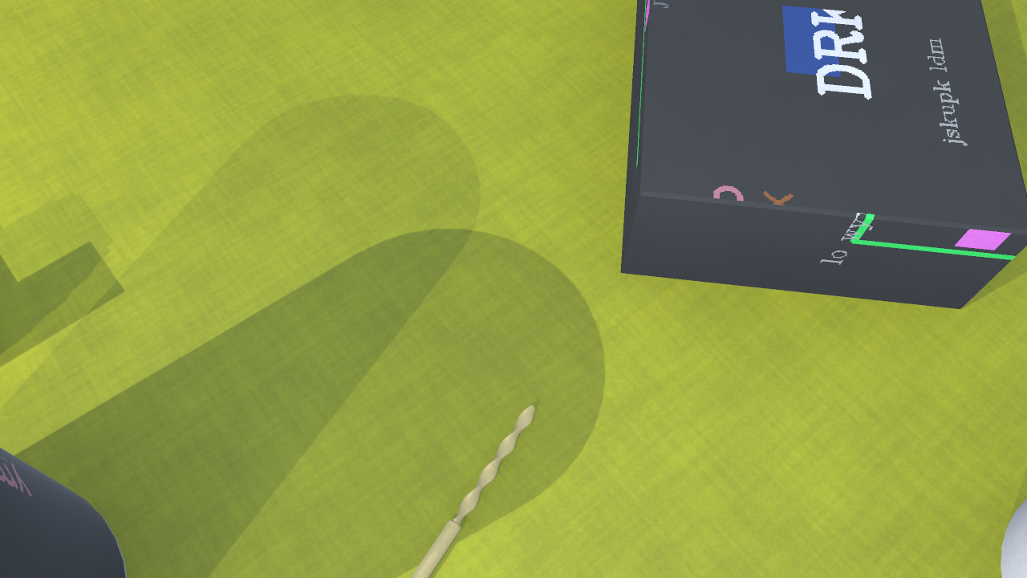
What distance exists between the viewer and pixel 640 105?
0.208m

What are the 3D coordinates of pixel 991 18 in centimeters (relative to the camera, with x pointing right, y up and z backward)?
(15.5, 8.7, -26.4)

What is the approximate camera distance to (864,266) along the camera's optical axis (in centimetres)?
19.8

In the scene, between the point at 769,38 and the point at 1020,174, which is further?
the point at 769,38

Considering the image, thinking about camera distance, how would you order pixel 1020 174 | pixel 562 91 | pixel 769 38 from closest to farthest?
pixel 1020 174, pixel 769 38, pixel 562 91

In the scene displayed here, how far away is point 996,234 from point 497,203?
121 mm

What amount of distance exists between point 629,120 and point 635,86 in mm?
11

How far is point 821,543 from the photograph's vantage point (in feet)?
0.596

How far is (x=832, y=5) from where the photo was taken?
214mm

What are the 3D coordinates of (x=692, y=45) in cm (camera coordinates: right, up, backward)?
(4.5, 6.2, -20.7)

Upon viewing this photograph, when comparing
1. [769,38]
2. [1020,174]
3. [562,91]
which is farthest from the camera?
[562,91]

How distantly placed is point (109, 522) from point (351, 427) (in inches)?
2.22

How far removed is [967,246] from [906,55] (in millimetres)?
53

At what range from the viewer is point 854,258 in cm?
19.6

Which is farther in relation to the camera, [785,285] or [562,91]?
[562,91]

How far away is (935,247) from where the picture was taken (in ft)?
0.618

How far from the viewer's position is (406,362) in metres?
0.202

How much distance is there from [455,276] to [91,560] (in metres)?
0.103

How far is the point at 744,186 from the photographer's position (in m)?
0.185

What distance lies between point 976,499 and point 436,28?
0.651ft

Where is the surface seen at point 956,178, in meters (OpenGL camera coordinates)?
(0.102, 0.025, -0.187)

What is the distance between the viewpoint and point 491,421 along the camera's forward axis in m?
0.195
